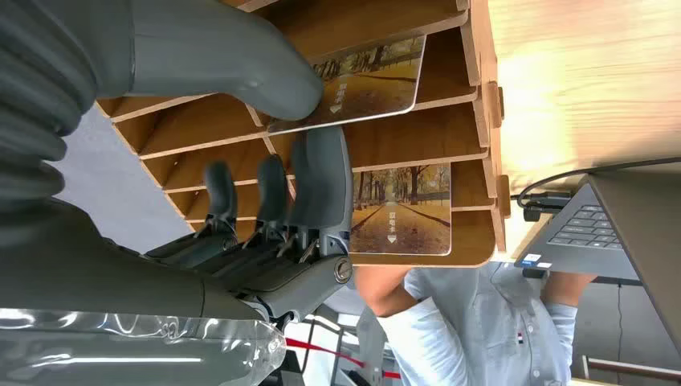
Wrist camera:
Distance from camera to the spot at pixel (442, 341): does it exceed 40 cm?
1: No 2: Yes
2
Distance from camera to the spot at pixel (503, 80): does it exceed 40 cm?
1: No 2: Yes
1
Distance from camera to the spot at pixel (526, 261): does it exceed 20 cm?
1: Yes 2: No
1
